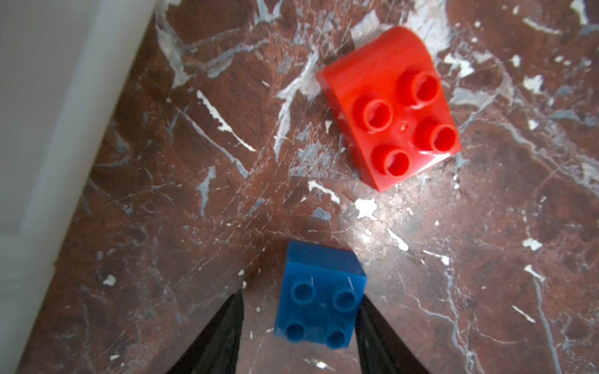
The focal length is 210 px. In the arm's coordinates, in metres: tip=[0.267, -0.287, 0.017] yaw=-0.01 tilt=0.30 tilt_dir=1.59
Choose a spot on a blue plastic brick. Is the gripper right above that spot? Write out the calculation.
Blue plastic brick: pixel (323, 286)
Spot straight below the gripper: (296, 307)
Offset right in the picture ≈ 0.011 m
Offset up in the picture ≈ 0.016 m
Picture right, in the arm's axes = (cos(yaw), sin(yaw)) = (cos(-0.01), sin(-0.01)) = (1.000, -0.010)
Picture up, in the arm's axes = (-sin(yaw), cos(yaw)) = (0.010, 1.000)
Move = offset right · picture right + offset up · picture up = 0.011 · (1.000, -0.010) + 0.016 · (0.010, 1.000) = (0.011, 0.016) m
Goal = tip + move = (0.267, -0.287) + (0.011, 0.016) = (0.278, -0.271) m
Distance to move = √(0.011² + 0.016²) = 0.019 m
Lined up (within 0.02 m)? 0.019 < 0.02, so yes
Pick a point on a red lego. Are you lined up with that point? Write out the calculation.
Red lego: pixel (381, 84)
Spot straight below the gripper: (296, 307)
Offset right in the picture ≈ 0.028 m
Offset up in the picture ≈ 0.084 m
Picture right, in the arm's axes = (cos(yaw), sin(yaw)) = (cos(-0.01), sin(-0.01)) = (1.000, -0.010)
Picture up, in the arm's axes = (-sin(yaw), cos(yaw)) = (0.010, 1.000)
Move = offset right · picture right + offset up · picture up = 0.028 · (1.000, -0.010) + 0.084 · (0.010, 1.000) = (0.029, 0.084) m
Goal = tip + move = (0.267, -0.287) + (0.029, 0.084) = (0.296, -0.203) m
Distance to move = √(0.029² + 0.084²) = 0.089 m
Lined up (within 0.02 m)? 0.089 ≥ 0.02, so no
